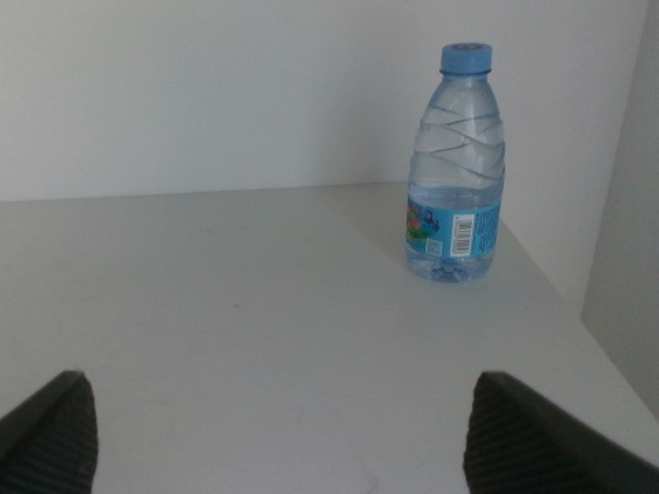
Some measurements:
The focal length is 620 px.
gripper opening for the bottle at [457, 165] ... 60 mm
